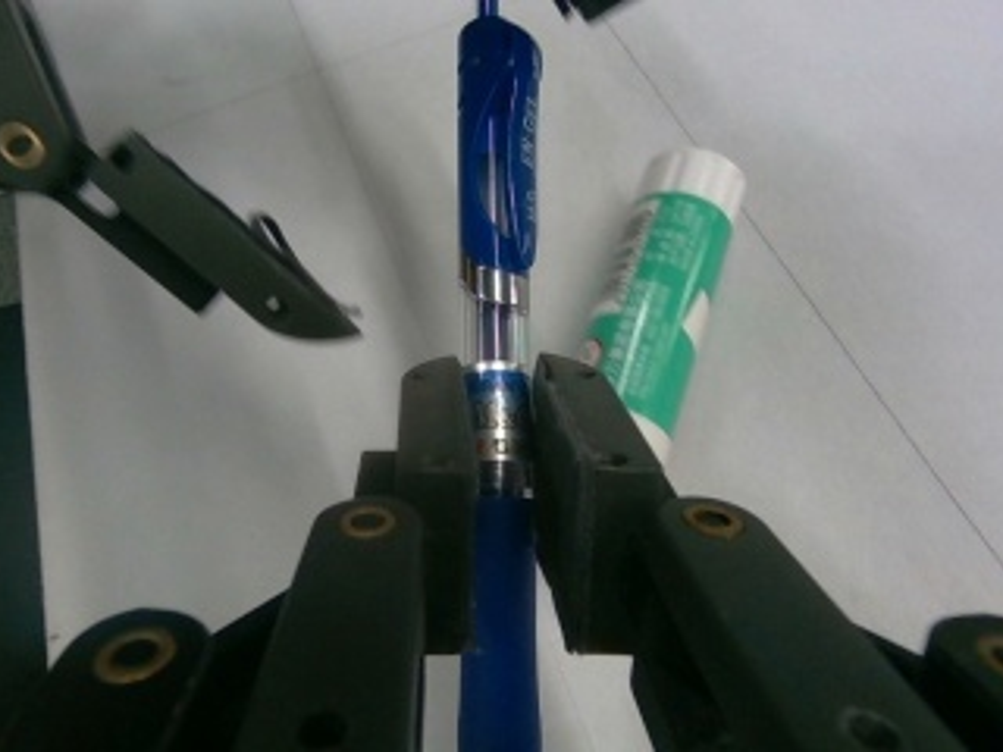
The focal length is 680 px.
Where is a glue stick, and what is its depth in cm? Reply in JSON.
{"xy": [647, 318], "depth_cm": 14.5}
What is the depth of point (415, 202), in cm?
19.9
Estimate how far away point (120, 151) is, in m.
0.088
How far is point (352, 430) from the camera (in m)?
0.171
